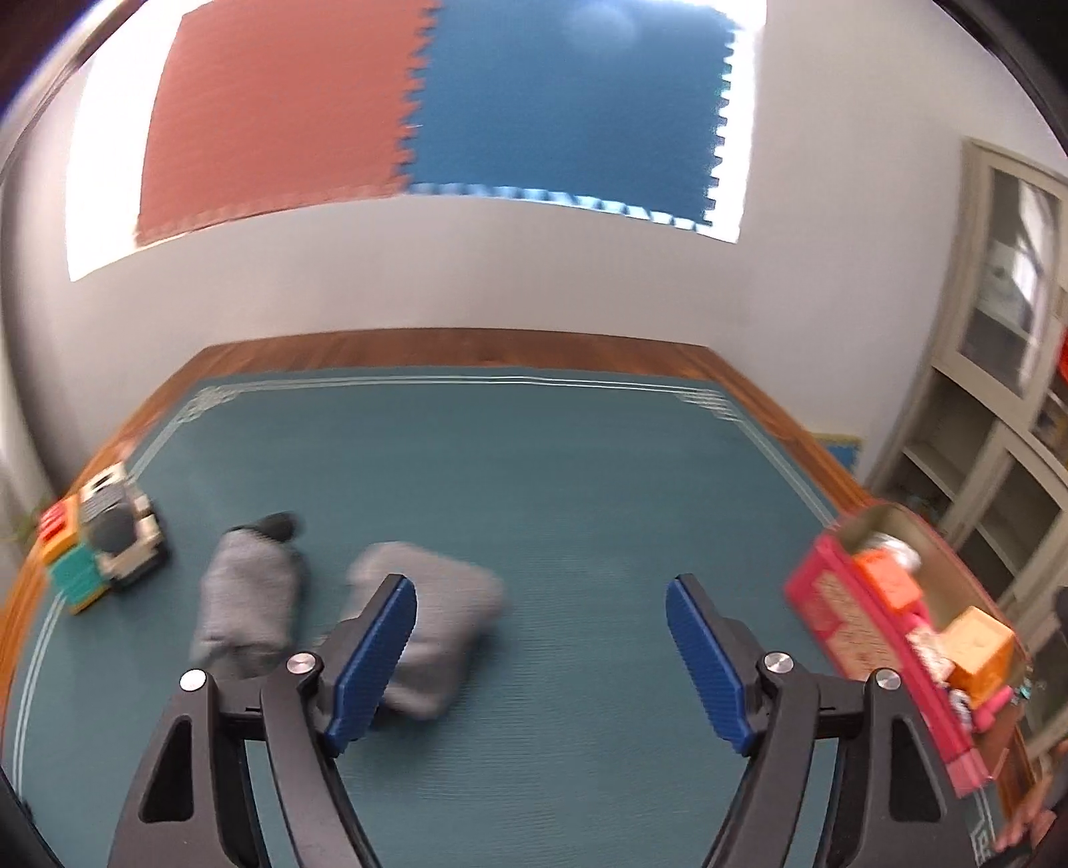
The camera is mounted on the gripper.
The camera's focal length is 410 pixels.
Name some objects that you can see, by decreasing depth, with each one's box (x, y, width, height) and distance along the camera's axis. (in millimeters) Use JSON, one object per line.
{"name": "gray cloth", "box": [345, 542, 160, 177], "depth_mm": 190}
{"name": "gray cloth", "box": [191, 528, 109, 150], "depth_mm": 174}

